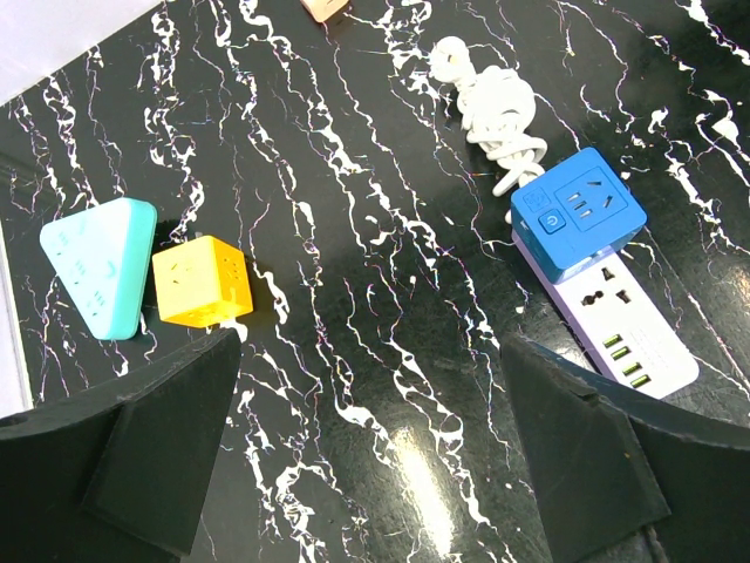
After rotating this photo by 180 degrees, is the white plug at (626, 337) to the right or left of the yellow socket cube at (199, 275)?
left
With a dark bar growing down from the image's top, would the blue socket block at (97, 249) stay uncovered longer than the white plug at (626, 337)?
no
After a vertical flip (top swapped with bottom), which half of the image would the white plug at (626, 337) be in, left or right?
right
